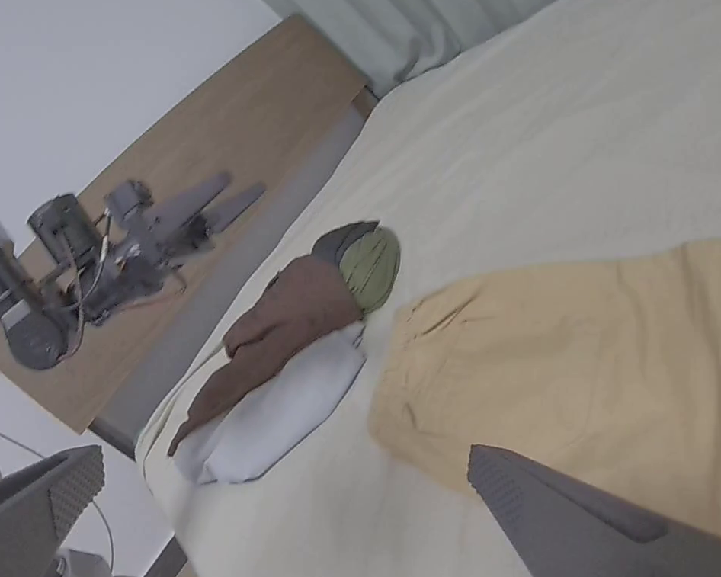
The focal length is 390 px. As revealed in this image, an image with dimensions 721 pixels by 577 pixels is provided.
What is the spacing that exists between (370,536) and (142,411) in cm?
80.4

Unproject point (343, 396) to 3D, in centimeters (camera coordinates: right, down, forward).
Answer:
(-2.0, 13.8, 50.3)

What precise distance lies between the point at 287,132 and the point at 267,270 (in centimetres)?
51.7

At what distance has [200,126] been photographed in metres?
1.016

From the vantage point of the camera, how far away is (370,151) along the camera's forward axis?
1.080 m

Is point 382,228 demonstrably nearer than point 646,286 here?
No

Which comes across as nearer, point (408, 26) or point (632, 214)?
point (632, 214)

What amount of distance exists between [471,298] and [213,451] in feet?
1.283

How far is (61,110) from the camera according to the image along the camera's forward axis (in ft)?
2.679

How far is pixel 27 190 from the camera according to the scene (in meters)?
0.762

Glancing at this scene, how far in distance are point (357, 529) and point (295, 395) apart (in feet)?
0.672

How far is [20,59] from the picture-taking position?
0.735 meters

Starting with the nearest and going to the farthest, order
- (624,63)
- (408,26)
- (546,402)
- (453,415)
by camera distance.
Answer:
(546,402) → (453,415) → (624,63) → (408,26)

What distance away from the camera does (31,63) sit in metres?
0.756

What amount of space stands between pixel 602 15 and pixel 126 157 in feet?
3.898

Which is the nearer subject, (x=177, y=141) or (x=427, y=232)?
(x=427, y=232)

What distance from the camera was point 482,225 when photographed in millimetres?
536

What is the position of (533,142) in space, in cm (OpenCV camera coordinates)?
(27.5, -21.9, 57.7)

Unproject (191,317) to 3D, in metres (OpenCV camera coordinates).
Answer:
(-0.441, 0.082, 0.981)

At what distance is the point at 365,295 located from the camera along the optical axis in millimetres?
591

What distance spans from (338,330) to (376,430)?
201mm

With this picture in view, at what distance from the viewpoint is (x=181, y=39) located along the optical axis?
1.042 meters

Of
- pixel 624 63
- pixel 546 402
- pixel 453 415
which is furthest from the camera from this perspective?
pixel 624 63
